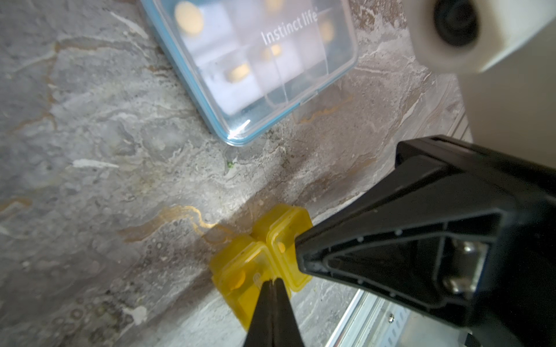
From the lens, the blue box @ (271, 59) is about 92mm away.
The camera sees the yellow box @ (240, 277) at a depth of 93mm.
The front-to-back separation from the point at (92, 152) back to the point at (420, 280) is 24mm.
